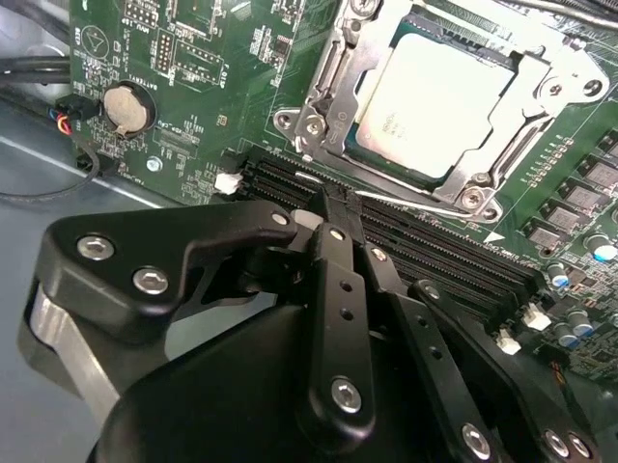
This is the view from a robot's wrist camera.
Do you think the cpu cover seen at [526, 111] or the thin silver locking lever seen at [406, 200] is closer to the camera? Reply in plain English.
Going with the cpu cover.
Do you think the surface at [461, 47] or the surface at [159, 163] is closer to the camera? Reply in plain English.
Going with the surface at [461, 47].
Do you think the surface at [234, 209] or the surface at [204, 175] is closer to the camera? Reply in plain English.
Going with the surface at [234, 209].
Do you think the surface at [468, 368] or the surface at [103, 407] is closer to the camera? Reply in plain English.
Going with the surface at [103, 407].
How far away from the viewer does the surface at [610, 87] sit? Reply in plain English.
Around 127 millimeters.
